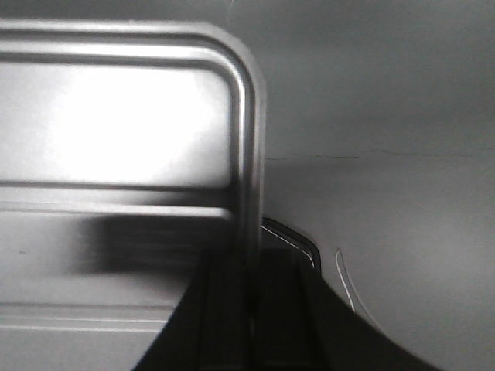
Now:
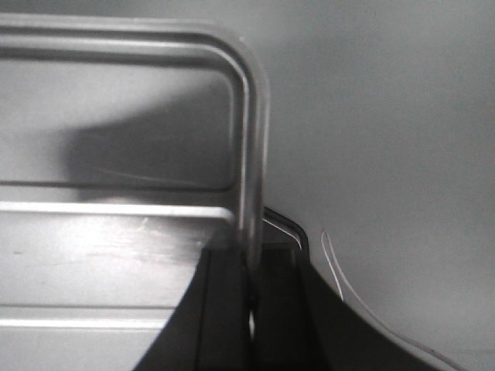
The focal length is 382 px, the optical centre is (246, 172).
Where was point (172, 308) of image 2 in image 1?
hidden
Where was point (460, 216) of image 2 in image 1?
[484, 240]
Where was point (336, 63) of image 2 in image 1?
[358, 85]
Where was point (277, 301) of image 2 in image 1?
on the gripper
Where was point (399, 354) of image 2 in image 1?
on the gripper
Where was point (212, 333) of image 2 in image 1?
on the gripper
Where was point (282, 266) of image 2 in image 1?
on the gripper
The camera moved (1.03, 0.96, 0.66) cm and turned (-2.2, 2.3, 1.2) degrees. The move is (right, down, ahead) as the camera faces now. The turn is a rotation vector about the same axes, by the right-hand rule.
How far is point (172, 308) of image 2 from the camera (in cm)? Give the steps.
In image 1: hidden, so can't triangulate
Depth ≈ 15.2 cm
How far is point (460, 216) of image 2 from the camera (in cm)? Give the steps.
In image 1: (484, 240)
Lens distortion: small
With the camera's turn undone = (484, 240) rotated by (2.2, -2.3, -1.2) degrees = (463, 219)
Parallax in x = 463 - 460 = 3 px, too small to triangulate
Depth ≈ 99.1 cm
